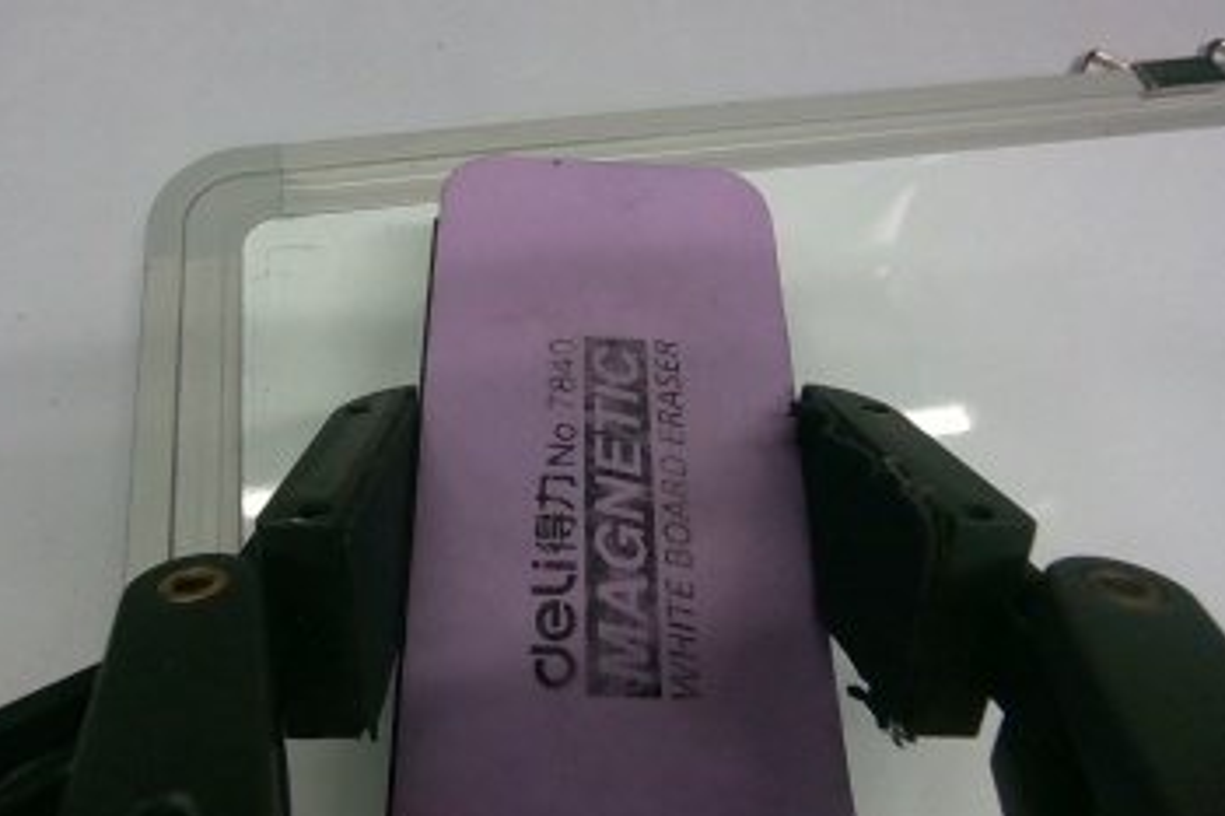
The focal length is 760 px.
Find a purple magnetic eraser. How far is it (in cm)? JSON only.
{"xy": [621, 712], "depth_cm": 7.5}
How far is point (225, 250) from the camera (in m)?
0.139
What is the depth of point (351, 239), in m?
0.142
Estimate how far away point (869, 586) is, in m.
0.074
